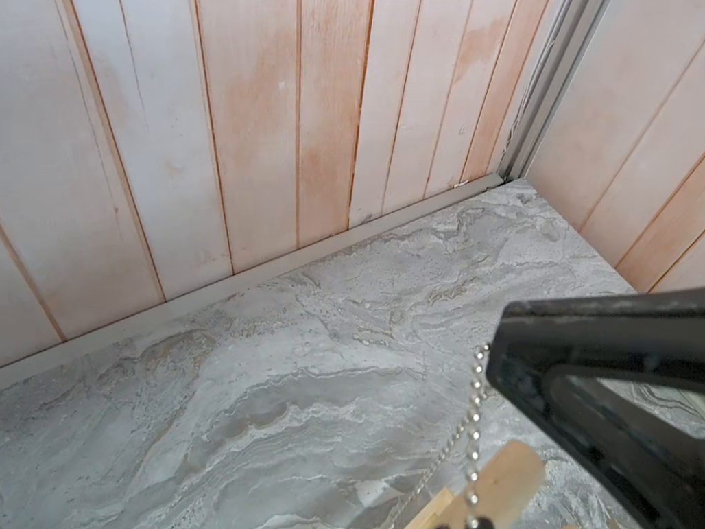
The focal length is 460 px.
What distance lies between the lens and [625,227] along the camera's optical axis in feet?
1.797

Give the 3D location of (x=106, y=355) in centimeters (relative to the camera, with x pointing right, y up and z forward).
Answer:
(-18.6, -6.8, 41.9)

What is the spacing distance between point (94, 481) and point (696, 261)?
2.029 ft

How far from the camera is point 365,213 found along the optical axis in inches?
21.15

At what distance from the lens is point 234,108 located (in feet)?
1.225

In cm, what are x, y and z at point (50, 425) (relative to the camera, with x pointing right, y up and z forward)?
(-20.6, -10.7, 38.4)

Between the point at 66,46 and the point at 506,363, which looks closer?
the point at 506,363

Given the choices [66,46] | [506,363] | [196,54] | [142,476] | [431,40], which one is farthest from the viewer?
[431,40]

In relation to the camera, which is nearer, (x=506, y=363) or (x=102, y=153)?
(x=506, y=363)

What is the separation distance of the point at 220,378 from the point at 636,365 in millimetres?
377

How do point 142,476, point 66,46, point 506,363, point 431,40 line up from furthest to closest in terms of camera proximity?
point 431,40 > point 142,476 > point 66,46 > point 506,363

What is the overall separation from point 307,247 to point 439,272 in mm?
142

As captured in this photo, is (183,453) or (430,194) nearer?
(183,453)

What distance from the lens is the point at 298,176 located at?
17.73 inches

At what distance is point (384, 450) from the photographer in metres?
0.387

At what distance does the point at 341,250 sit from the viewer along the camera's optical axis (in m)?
0.510

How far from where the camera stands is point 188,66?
1.109ft

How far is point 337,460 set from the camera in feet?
1.245

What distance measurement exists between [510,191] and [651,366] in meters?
0.572

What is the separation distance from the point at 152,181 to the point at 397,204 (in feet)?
0.874

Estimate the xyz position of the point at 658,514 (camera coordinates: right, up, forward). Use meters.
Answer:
(0.059, -0.046, 0.078)

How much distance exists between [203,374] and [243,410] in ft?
0.147

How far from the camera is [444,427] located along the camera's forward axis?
1.316ft
